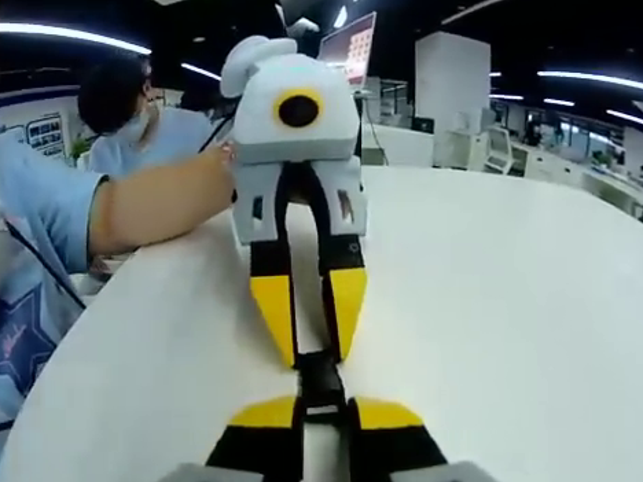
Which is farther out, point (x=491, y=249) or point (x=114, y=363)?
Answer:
point (x=491, y=249)
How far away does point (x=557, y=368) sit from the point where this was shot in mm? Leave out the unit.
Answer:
117
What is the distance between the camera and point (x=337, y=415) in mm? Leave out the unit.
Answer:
114
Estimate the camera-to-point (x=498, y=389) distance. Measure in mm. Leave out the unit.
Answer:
113
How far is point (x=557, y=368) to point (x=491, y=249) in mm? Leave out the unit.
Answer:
158
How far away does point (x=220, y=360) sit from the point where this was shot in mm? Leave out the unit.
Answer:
140
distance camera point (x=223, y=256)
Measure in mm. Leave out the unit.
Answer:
251
